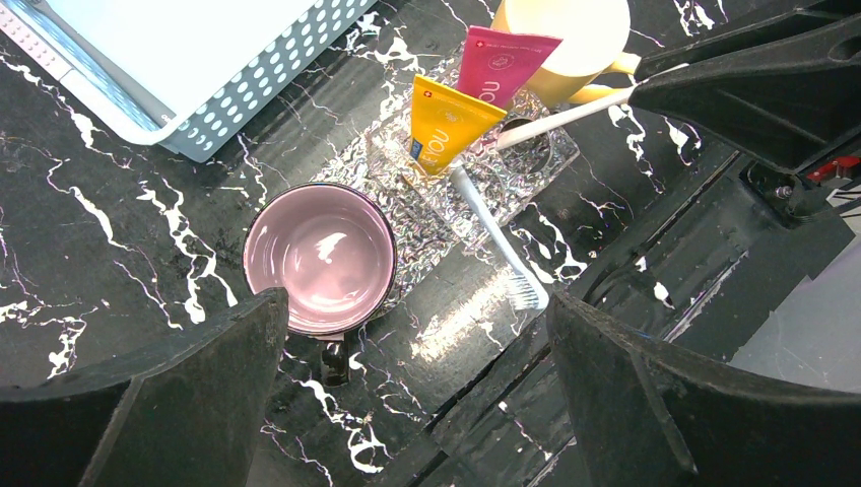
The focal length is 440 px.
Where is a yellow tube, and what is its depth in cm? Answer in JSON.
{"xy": [453, 117], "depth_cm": 22.3}
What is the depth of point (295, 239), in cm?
30.1
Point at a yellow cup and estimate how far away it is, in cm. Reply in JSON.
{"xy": [590, 22], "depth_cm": 27.0}
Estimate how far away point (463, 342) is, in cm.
35.1
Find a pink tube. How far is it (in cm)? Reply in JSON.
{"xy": [504, 56], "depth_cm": 22.5}
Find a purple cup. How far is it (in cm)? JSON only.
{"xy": [321, 253], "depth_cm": 32.9}
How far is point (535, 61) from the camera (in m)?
0.227
